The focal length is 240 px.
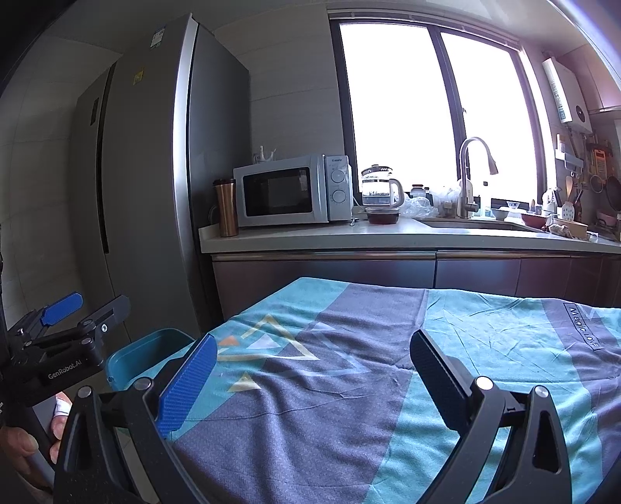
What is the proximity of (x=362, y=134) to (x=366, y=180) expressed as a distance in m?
0.387

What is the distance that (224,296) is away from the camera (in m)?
0.797

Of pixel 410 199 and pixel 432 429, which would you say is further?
pixel 410 199

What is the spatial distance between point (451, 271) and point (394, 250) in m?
0.195

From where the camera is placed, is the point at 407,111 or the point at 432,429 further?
the point at 407,111

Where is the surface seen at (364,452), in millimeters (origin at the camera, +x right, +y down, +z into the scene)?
(44, 154, 152)

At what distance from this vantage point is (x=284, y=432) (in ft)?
0.583

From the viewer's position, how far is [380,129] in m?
1.146

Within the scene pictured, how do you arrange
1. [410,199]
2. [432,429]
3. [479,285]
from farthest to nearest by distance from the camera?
[410,199] > [479,285] > [432,429]

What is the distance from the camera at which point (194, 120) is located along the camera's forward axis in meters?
0.648

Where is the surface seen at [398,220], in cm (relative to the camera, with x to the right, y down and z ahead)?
(36.0, -20.3, 94.4)

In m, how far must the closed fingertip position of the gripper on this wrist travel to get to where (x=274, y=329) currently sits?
0.243

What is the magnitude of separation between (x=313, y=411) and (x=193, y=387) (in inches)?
6.19

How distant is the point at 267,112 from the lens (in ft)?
3.552

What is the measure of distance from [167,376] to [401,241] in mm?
656

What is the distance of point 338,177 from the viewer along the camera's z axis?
2.642ft

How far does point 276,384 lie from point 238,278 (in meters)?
0.567

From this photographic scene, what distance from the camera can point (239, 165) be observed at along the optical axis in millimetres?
1041

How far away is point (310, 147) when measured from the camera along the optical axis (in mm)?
1120

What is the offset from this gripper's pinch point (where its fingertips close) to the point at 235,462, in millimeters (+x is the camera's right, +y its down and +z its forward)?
(-65, 126, 14)

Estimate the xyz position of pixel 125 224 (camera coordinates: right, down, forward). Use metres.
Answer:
(-0.708, -0.166, 0.691)

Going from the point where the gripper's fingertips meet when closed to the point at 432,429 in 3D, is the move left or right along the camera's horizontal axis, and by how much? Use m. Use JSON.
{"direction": "right", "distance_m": 0.108}

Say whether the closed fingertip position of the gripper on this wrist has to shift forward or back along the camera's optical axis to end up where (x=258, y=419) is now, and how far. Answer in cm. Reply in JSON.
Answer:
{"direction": "forward", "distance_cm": 6.3}

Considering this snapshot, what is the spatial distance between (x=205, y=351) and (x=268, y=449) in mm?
131

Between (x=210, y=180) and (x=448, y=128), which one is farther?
(x=448, y=128)

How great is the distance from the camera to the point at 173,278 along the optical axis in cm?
71.0

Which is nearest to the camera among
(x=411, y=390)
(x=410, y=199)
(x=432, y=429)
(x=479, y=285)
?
(x=432, y=429)
